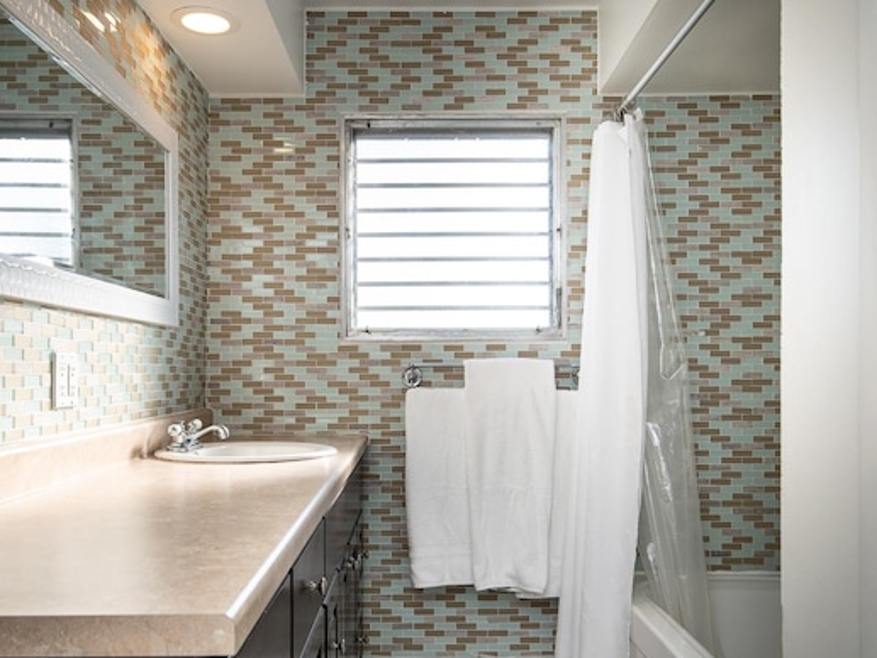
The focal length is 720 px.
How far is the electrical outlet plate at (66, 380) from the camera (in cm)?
160.6
